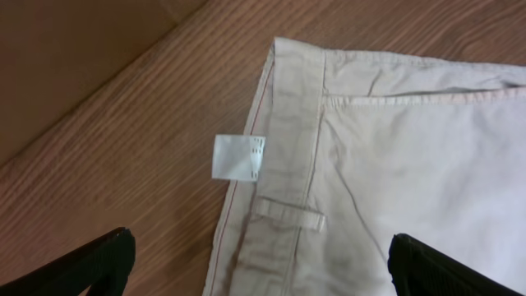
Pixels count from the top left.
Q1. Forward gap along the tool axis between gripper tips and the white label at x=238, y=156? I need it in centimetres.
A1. approx. 12.9 cm

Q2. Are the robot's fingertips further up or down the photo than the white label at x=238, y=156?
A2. down

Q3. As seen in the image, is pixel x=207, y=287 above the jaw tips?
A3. no

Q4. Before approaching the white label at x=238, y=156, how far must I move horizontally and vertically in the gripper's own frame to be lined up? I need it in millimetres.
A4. left 21 mm and down 33 mm

